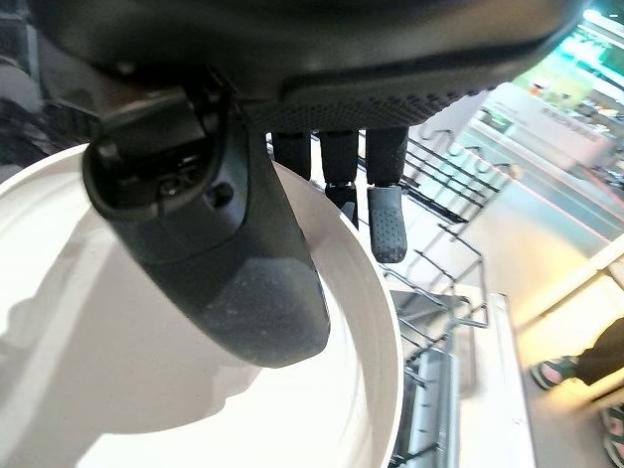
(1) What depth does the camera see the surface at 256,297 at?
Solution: Its depth is about 6.7 cm.
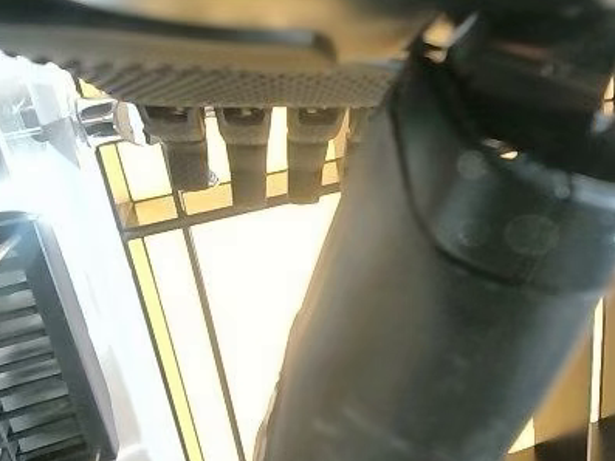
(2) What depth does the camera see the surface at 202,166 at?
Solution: Its depth is about 14.2 cm.
